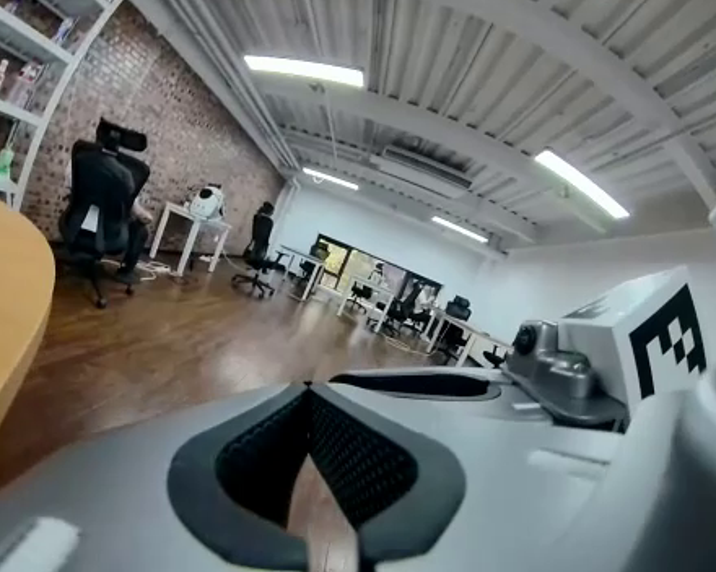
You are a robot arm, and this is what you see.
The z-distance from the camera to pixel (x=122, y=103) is 124cm.
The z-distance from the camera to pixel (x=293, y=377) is 165cm.
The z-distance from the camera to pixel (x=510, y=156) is 261cm.
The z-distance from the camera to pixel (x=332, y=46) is 188cm.
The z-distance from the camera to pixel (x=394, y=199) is 506cm.
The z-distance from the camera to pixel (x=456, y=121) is 257cm.
